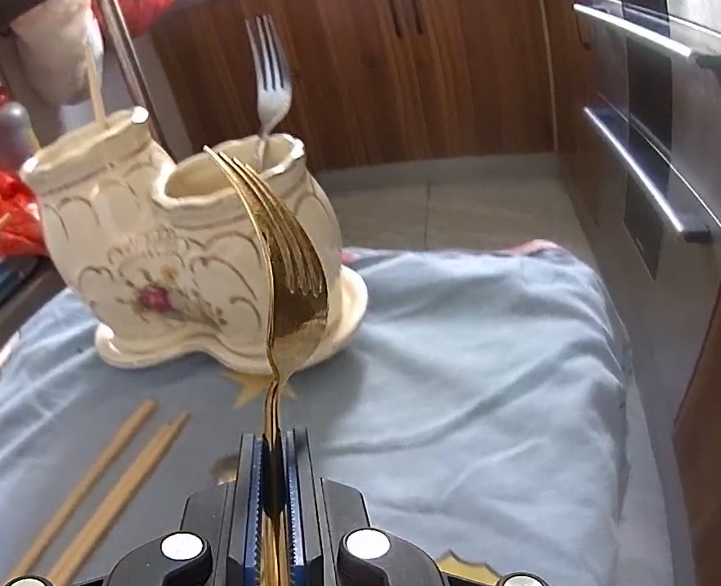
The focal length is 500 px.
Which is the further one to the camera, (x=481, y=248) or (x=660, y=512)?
(x=481, y=248)

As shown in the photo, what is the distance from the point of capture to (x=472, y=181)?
1.61m

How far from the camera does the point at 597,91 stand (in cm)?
90.8

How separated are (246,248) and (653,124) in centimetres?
70.3

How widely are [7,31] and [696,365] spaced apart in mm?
1378

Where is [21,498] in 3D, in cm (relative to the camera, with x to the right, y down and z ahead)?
(-19.3, 11.9, 22.6)

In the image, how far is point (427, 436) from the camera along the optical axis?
0.23 metres

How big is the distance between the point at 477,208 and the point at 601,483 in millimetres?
1343

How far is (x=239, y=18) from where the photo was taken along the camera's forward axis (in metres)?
1.36

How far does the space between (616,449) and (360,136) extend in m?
1.48

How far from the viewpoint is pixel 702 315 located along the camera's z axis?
21.35 inches

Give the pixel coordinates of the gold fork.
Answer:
(288, 267)

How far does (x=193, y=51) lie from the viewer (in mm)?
1442

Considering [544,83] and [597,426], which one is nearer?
[597,426]

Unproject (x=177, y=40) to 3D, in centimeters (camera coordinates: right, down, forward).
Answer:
(-56.1, -83.9, 142.3)

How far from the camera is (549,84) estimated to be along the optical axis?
4.462ft

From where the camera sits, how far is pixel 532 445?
21.6cm

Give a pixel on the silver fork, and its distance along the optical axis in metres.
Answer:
(270, 70), 0.263 metres
